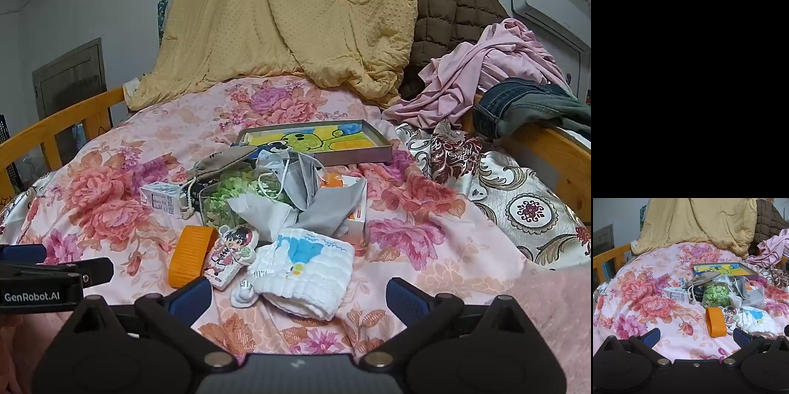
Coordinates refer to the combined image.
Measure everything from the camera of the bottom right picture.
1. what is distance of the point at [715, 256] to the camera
Approximately 839 millimetres.
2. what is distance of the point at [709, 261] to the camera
Approximately 812 millimetres.
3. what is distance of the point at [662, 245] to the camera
Approximately 878 millimetres.
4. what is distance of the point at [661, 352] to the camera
Approximately 218 millimetres.
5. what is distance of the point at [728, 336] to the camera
Approximately 273 millimetres.
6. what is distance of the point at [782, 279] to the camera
Approximately 440 millimetres.
